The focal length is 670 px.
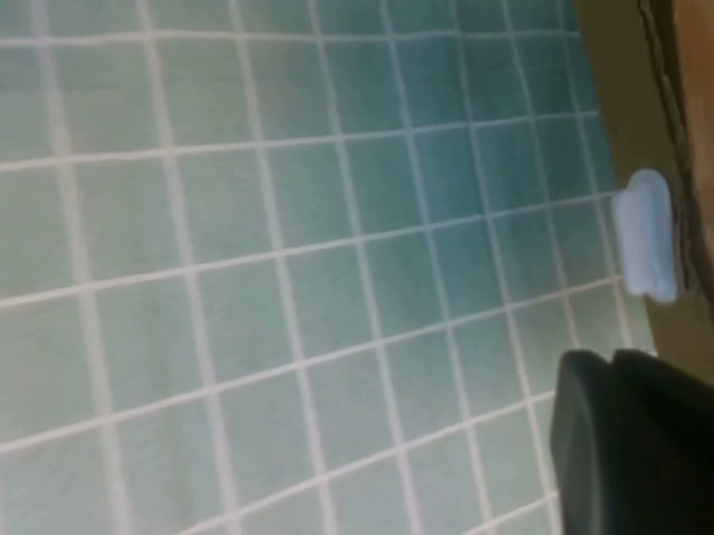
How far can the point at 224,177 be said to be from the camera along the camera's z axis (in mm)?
291

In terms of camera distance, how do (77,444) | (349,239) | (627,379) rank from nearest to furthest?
(627,379)
(77,444)
(349,239)

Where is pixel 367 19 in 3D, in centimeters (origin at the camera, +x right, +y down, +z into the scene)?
(1.0, -13.3, 35.3)

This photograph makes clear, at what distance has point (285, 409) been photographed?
290 mm

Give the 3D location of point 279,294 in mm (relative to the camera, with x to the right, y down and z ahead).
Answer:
(-30, 9, 297)

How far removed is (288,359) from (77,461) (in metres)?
0.09

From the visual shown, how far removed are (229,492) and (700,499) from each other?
234 mm

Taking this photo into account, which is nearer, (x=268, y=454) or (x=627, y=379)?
(x=627, y=379)

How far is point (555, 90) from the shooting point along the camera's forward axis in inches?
16.46

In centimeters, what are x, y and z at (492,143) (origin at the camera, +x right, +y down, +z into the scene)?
(8.2, -7.6, 38.7)

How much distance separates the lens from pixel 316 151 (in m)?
0.32

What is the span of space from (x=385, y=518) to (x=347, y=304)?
0.320 ft

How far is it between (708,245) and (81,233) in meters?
0.35

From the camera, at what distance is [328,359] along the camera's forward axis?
0.30 metres

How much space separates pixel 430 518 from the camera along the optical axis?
0.32m

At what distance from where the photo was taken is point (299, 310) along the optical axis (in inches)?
11.73

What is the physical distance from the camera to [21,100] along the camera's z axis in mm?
255

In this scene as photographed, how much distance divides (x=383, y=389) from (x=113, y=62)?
0.18 meters

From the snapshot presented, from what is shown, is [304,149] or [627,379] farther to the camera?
[304,149]

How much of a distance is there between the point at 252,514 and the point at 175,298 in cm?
9.4

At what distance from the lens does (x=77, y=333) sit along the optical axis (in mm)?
255

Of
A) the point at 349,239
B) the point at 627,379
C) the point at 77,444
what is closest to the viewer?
the point at 627,379
